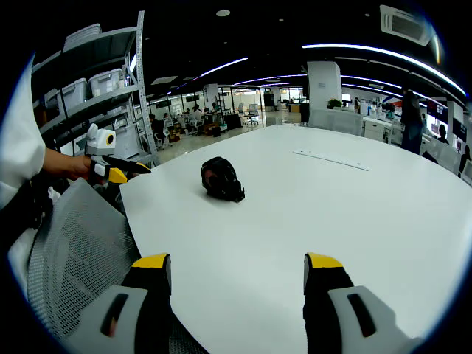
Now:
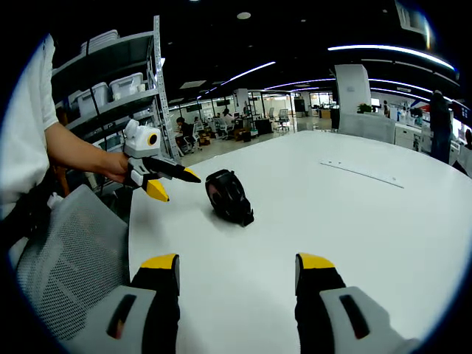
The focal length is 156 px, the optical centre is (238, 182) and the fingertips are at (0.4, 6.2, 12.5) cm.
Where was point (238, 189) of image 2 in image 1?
[232, 171]
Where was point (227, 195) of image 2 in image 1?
[224, 176]
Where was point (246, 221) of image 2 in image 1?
[239, 198]
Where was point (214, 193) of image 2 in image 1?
[211, 176]
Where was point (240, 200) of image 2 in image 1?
[233, 181]
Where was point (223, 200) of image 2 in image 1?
[220, 181]
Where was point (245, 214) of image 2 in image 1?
[238, 193]
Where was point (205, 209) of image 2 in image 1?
[199, 192]
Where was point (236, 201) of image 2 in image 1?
[230, 182]
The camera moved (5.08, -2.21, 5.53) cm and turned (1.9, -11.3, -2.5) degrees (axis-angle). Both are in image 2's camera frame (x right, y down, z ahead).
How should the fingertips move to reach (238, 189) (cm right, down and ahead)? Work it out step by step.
In image 1: (232, 171)
Lens distortion: small
With the camera's turn undone = (232, 171) rotated by (-1.9, 11.3, 2.5) degrees = (263, 177)
Parallax in x = 263 − 238 = 25 px
Pixels from centre = 263 − 238 = 25 px
Depth = (focal length × move right − pixels from centre × move ahead) ÷ parallax = (156 × 5.08 − 25 × 5.53) ÷ 25 = (792.48 − 138.25) ÷ 25 = 654.23 ÷ 25 = 26.2 cm
Right of the camera = (x − centre x) × depth ÷ focal length = (238 − 238) × 26.2 ÷ 156 = 0.0 cm
Down from the camera = (y − centre y) × depth ÷ focal length = (189 − 182) × 26.2 ÷ 156 = 1.2 cm
Offset = (right, down, depth) − fingertips = (0.0, 1.2, 26.2) − (0.4, 6.2, 12.5) = (-0.4, -5.0, 13.7) cm
Between the fingers? no
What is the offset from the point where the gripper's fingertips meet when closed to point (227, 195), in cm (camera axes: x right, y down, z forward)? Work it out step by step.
In image 1: (224, 176)
Lens distortion: small
With the camera's turn undone = (224, 176) rotated by (-1.9, 11.3, 2.5) degrees = (255, 181)
Parallax in x = 255 − 227 = 28 px
Pixels from centre = 255 − 238 = 17 px
Depth = (focal length × move right − pixels from centre × move ahead) ÷ parallax = (156 × 5.08 − 17 × 5.53) ÷ 28 = (792.48 − 94.01) ÷ 28 = 698.47 ÷ 28 = 24.9 cm
Right of the camera = (x − centre x) × depth ÷ focal length = (227 − 238) × 24.9 ÷ 156 = -1.8 cm
Down from the camera = (y − centre y) × depth ÷ focal length = (195 − 182) × 24.9 ÷ 156 = 2.1 cm
Offset = (right, down, depth) − fingertips = (-1.8, 2.1, 24.9) − (0.4, 6.2, 12.5) = (-2.2, -4.1, 12.4) cm
Between the fingers? no
